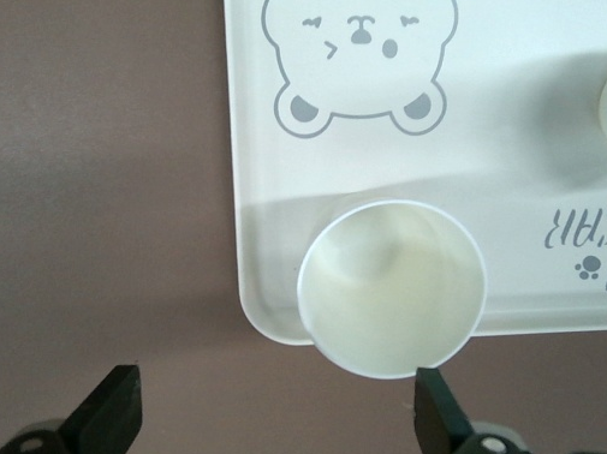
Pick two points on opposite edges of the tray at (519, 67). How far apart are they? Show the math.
Physical size ~ 21.0 cm
Edges: (231, 134), (603, 134)
Size in the image = 603 - 231 = 372 px
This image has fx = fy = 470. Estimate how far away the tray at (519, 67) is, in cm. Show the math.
Depth = focal length * physical size / size in the image = 470 * 21.0 / 372 = 26.5 cm
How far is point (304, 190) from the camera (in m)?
0.260
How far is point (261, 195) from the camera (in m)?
0.259
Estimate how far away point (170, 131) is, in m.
0.254
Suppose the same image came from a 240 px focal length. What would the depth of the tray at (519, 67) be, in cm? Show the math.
Depth = focal length * physical size / size in the image = 240 * 21.0 / 372 = 13.5 cm
